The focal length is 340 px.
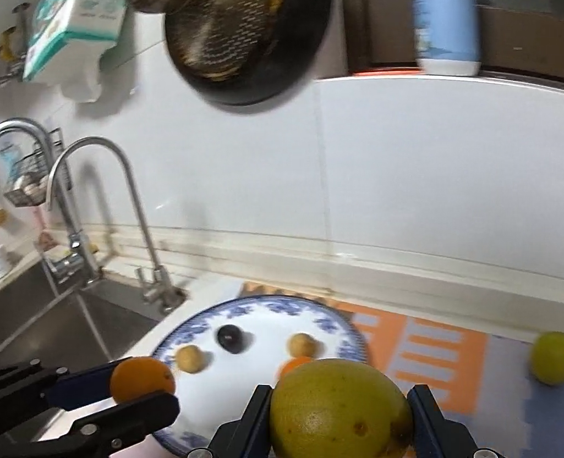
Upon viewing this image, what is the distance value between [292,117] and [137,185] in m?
0.34

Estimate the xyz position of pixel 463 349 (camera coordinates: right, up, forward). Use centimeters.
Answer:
(16.9, -10.9, 27.1)

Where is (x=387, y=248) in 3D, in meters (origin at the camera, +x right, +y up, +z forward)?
(0.115, -0.020, 0.359)

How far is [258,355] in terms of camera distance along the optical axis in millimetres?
316

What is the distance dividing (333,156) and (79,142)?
11.16 inches

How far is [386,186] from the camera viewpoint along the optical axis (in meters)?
0.33

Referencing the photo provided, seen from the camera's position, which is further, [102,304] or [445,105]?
[102,304]

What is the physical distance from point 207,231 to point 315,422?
44.1 centimetres

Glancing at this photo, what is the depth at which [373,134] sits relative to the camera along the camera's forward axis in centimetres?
31.9

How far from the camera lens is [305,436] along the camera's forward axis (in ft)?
0.28

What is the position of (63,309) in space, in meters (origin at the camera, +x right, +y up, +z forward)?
(-0.427, -0.124, 0.541)

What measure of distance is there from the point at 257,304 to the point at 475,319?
24.5 centimetres

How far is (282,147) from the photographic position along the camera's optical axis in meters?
0.38

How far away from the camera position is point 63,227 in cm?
86.2

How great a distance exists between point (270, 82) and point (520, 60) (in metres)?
0.26

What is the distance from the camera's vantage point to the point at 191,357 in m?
0.30

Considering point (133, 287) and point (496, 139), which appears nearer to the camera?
point (496, 139)

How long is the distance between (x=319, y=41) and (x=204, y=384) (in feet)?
1.14

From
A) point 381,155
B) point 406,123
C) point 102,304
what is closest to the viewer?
point 406,123

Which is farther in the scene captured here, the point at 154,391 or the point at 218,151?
the point at 218,151

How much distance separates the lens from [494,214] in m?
0.28

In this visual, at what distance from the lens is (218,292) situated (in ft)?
1.47

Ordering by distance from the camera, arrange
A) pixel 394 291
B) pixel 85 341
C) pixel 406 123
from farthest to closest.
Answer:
pixel 85 341 > pixel 394 291 > pixel 406 123
